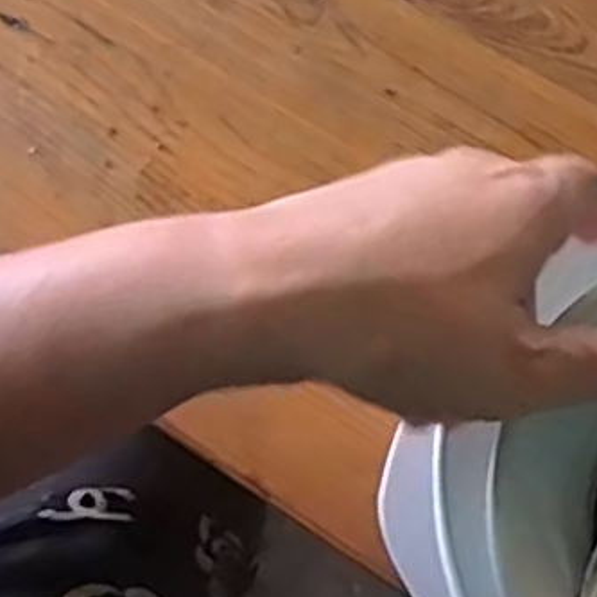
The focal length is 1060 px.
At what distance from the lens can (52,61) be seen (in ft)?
1.622

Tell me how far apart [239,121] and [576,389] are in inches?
9.64

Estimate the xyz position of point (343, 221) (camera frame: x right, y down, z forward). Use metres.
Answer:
(0.011, -0.019, 0.262)

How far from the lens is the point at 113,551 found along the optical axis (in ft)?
1.666

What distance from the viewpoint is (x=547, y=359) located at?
0.899 feet

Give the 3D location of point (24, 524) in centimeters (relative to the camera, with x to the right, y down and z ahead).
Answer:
(-12.4, 10.2, 50.4)

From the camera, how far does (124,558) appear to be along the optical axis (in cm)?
50.8

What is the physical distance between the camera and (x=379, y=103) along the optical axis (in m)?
0.479

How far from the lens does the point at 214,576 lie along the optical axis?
54.4 centimetres

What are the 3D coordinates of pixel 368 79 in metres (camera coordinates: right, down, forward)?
(0.033, -0.102, 0.484)

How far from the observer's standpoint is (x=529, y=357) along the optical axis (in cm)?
27.0

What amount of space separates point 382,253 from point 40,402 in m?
0.092

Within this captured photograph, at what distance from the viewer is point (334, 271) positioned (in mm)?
252

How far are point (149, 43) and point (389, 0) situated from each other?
11.8 centimetres

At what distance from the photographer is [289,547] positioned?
39.21 inches

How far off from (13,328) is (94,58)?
26.6 cm

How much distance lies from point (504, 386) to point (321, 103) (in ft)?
0.785
